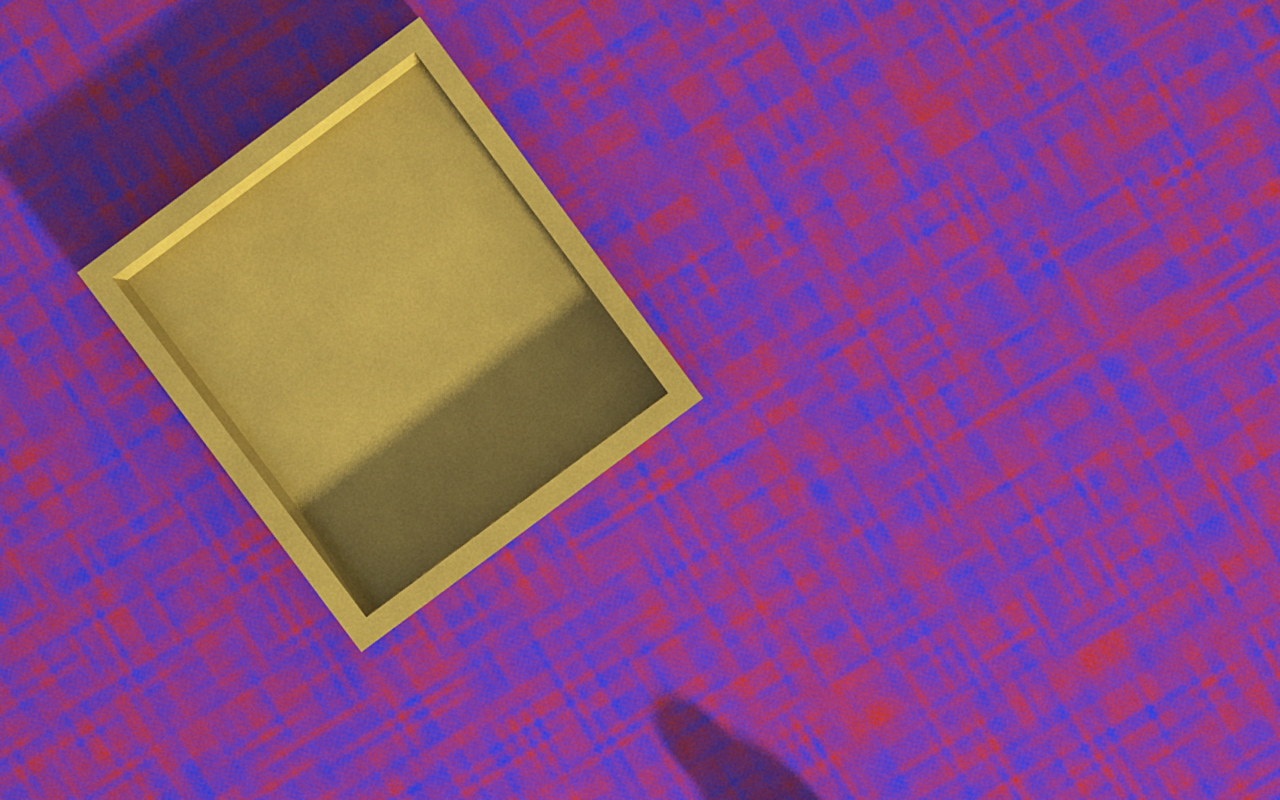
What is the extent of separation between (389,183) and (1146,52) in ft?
0.619

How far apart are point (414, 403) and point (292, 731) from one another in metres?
0.087

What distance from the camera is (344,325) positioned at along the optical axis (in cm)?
48.3

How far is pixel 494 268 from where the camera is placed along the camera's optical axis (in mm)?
483

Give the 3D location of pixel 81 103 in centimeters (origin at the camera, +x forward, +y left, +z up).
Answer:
(48.5, 13.7, 7.3)

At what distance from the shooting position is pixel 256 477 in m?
0.470

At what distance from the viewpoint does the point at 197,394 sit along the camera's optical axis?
470mm

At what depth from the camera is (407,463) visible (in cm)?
48.4

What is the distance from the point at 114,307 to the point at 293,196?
5.1cm

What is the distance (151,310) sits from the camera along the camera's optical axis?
0.483 meters

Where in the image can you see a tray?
(390,334)

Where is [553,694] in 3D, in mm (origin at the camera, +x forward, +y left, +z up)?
(489, 21, -73)

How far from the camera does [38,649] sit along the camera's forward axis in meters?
0.488

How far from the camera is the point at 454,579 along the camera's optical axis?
1.545ft

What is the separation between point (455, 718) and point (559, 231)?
0.123 meters
